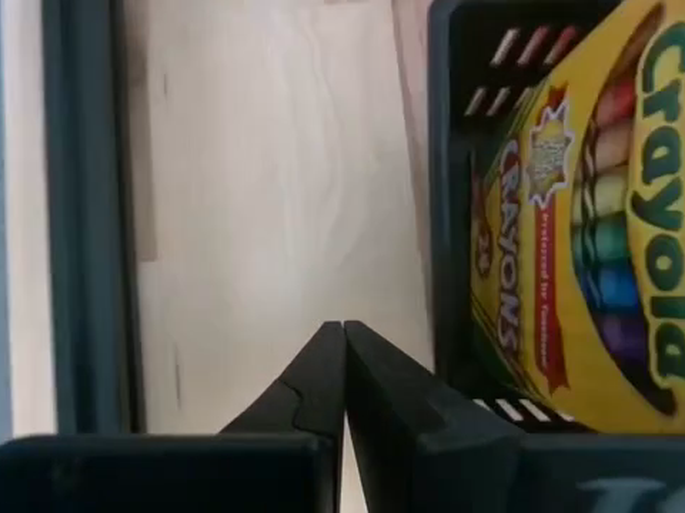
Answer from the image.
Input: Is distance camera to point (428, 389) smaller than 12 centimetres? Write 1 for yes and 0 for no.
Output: 1
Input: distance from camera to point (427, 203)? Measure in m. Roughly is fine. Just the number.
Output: 0.15
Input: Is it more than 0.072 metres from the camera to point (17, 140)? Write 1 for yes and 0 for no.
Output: 1
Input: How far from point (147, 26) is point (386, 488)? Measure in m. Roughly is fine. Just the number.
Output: 0.16
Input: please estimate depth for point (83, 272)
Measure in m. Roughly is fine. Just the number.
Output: 0.14
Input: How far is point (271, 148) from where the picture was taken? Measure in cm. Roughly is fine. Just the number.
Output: 15
